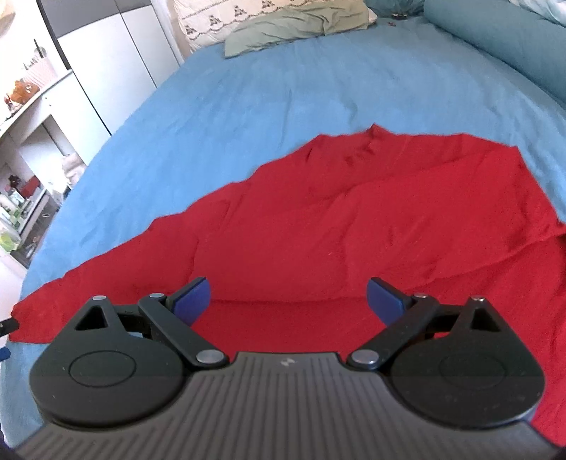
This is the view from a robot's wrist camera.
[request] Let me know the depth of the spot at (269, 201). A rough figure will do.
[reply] 31 centimeters.
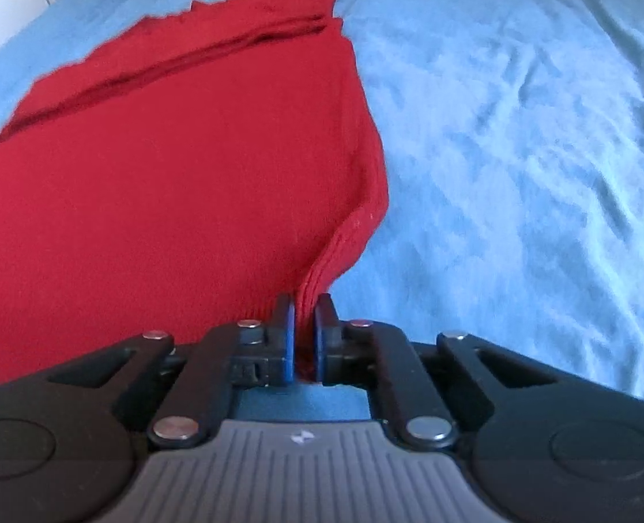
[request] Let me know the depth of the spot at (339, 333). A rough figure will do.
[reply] 10 centimeters.
